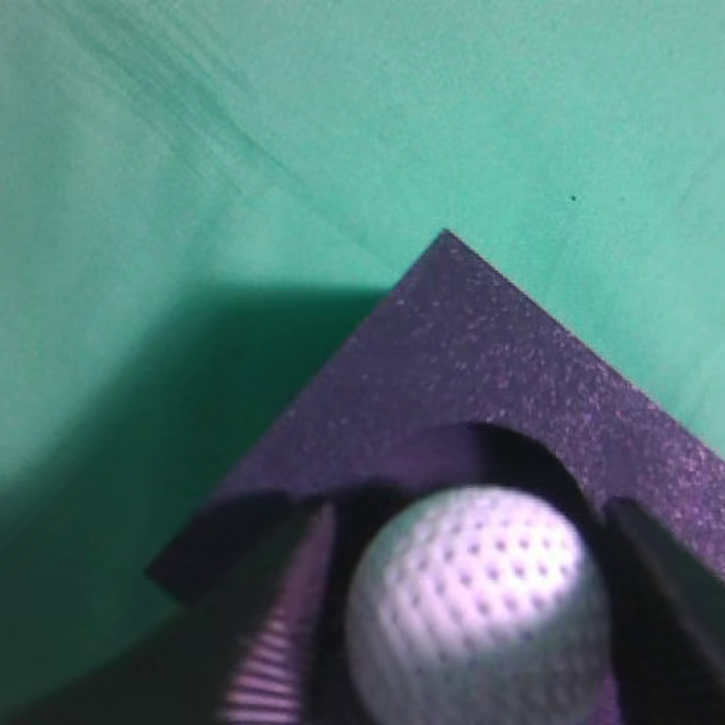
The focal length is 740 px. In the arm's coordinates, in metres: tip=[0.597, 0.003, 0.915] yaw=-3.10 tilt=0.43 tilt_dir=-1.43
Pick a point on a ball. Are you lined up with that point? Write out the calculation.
Ball: at (479, 607)
Going straight down, the gripper lands at: (463, 490)
Offset right in the picture ~ 0.003 m
Offset up in the picture ~ -0.011 m
Picture right, in the arm's axes = (cos(yaw), sin(yaw)) = (cos(-3.10), sin(-3.10)) = (-0.999, -0.042)
Picture up, in the arm's axes = (-sin(yaw), cos(yaw)) = (0.042, -0.999)
Move = offset right * picture right + offset up * picture up = 0.003 * (-0.999, -0.042) + (-0.011) * (0.042, -0.999) = (-0.003, 0.011) m
Target = tip + move = (0.597, 0.003) + (-0.003, 0.011) = (0.594, 0.014) m
Length of the move = sqrt((-0.003)**2 + 0.011**2) = 0.011 m
Lined up (within 0.02 m)? 0.011 < 0.02, so yes
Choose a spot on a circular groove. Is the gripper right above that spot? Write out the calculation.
Circular groove: at (505, 452)
Going straight down, the gripper lands at: (463, 490)
Offset right in the picture ~ 0.007 m
Offset up in the picture ~ 0.006 m
Picture right, in the arm's axes = (cos(yaw), sin(yaw)) = (cos(-3.10), sin(-3.10)) = (-0.999, -0.042)
Picture up, in the arm's axes = (-sin(yaw), cos(yaw)) = (0.042, -0.999)
Move = offset right * picture right + offset up * picture up = 0.007 * (-0.999, -0.042) + 0.006 * (0.042, -0.999) = (-0.007, -0.006) m
Target = tip + move = (0.597, 0.003) + (-0.007, -0.006) = (0.590, -0.003) m
Length of the move = sqrt((-0.007)**2 + (-0.006)**2) = 0.009 m
Lined up (within 0.02 m)? 0.009 < 0.02, so yes
